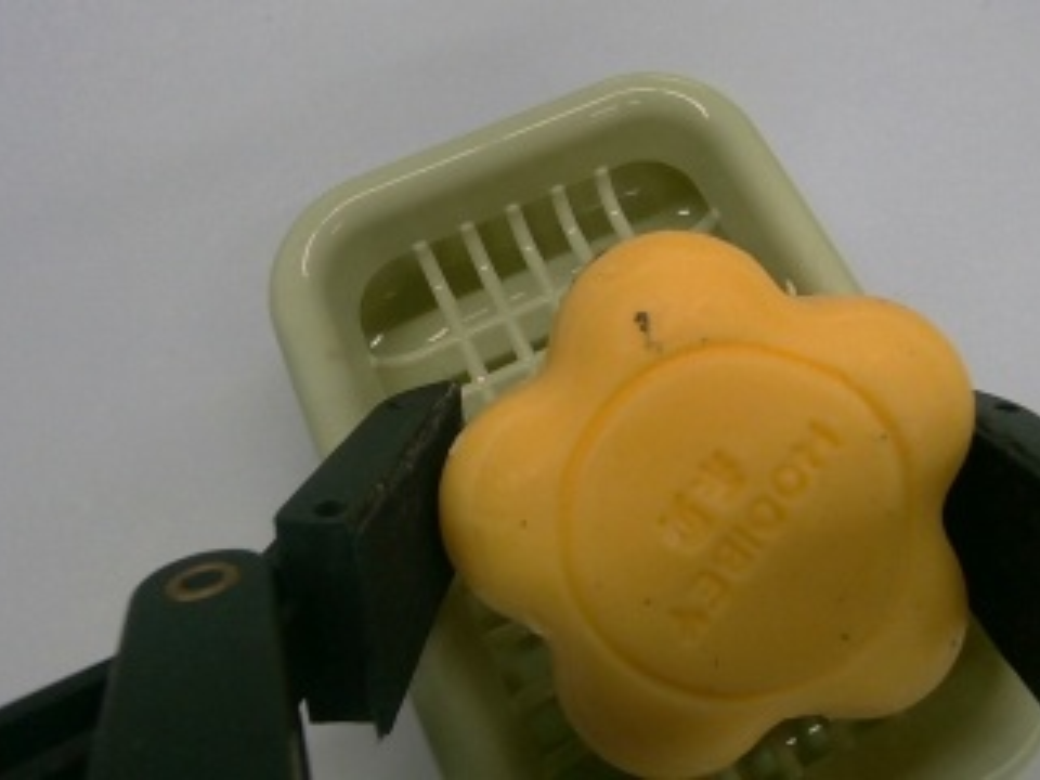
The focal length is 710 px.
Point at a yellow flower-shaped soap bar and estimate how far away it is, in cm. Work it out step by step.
Position in the image: (697, 485)
Edge pixels: (443, 501), (940, 510)
Size in the image = √((940 − 443)² + (510 − 501)²) = 497 px
True size ≈ 5.1 cm
Depth = focal length × true size / size in the image = 710 × 5.1 / 497 = 7.3 cm
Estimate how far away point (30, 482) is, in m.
0.130
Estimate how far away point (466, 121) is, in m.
0.155
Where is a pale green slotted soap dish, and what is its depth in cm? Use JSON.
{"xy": [433, 255], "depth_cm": 12.6}
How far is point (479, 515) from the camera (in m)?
0.071
